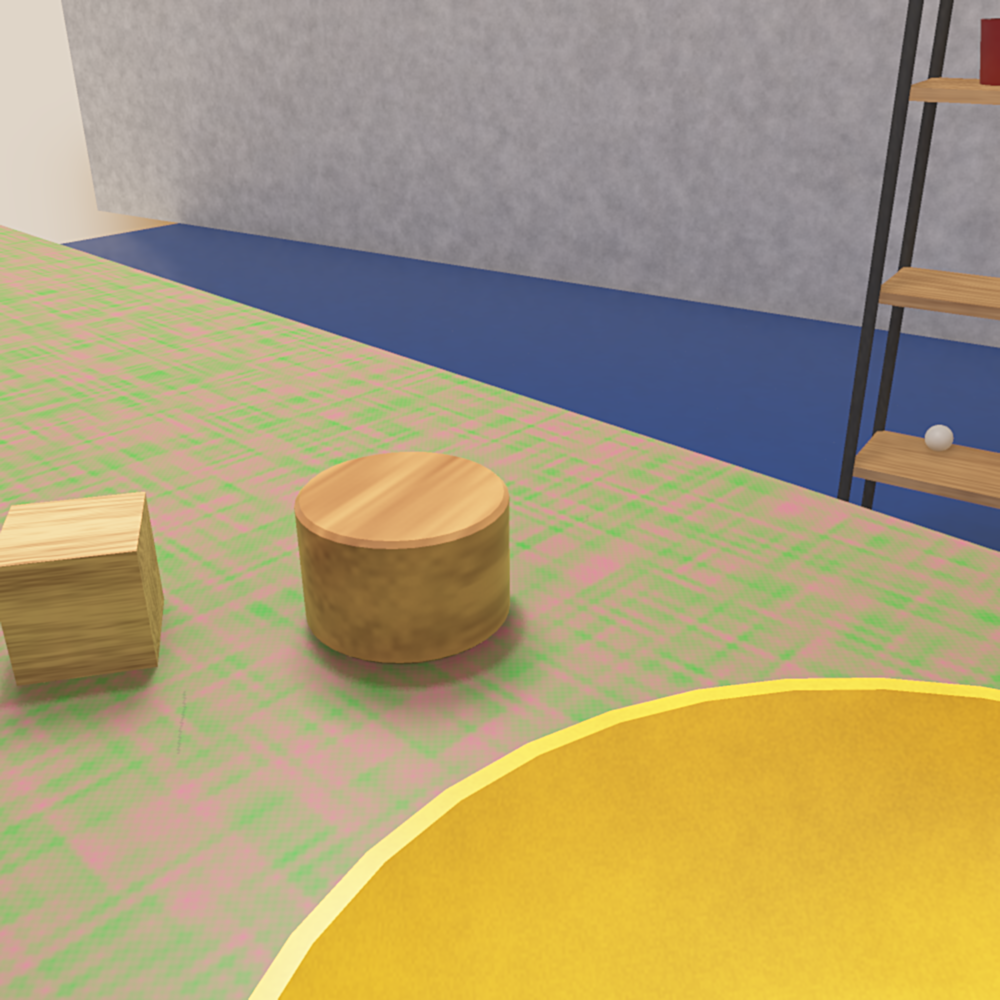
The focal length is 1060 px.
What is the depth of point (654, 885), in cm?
15.8
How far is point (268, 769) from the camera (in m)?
0.216
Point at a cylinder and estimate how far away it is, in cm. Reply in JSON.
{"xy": [404, 556], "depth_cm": 23.5}
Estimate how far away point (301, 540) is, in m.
0.249
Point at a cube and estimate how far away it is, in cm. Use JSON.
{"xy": [80, 588], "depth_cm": 23.6}
